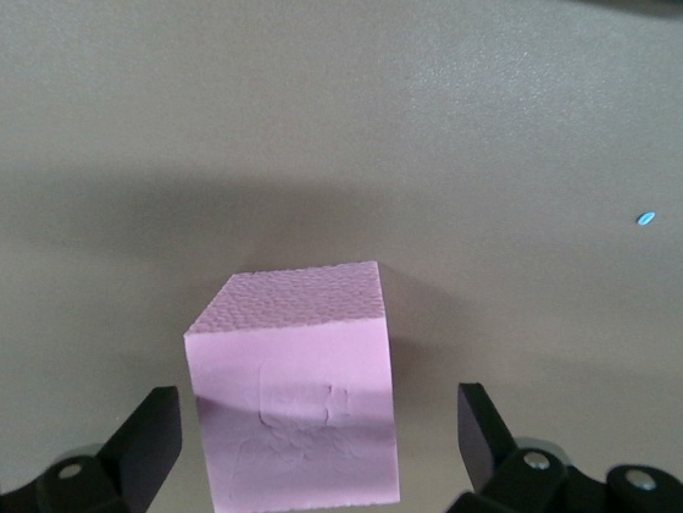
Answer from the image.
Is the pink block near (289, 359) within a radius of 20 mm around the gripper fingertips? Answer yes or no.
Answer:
no
